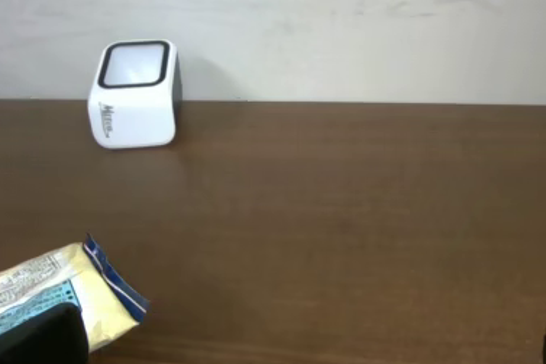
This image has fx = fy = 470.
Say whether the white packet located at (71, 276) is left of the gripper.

yes

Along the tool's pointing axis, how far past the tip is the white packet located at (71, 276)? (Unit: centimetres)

15.4

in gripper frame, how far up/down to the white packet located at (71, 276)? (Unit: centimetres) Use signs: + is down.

11.0

